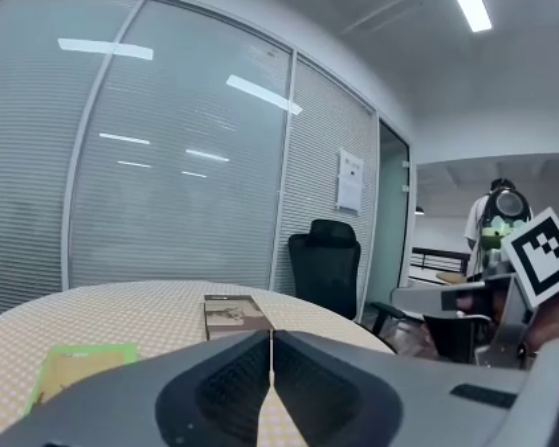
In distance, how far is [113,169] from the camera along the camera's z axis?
698 millimetres

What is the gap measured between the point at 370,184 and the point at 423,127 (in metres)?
1.61

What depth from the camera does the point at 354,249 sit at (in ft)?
4.19

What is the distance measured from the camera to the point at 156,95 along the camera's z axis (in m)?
0.78

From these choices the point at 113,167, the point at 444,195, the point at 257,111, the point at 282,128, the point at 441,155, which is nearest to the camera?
the point at 113,167

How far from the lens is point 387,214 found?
2.42 meters

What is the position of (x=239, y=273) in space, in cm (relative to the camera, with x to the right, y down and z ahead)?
(-22.2, 27.5, 106.4)

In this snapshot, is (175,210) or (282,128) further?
(282,128)

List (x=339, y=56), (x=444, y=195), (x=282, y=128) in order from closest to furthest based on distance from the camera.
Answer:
(x=282, y=128)
(x=339, y=56)
(x=444, y=195)

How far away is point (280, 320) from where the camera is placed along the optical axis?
0.55m

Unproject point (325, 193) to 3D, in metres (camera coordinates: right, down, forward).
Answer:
(0.327, -0.214, 1.417)

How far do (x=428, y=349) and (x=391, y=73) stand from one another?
317.1 cm

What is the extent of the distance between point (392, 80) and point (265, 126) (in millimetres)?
2202

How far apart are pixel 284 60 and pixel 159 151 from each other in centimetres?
108.0

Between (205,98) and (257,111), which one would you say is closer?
(205,98)

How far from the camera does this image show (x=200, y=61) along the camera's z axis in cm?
88.6

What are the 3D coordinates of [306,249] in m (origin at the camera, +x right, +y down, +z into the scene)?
(0.165, 0.155, 1.194)

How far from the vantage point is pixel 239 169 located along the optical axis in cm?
104.7

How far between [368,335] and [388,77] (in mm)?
2857

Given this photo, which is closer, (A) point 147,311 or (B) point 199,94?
(A) point 147,311

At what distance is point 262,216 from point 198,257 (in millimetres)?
428

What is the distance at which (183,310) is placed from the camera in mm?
515

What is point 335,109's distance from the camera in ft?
4.87
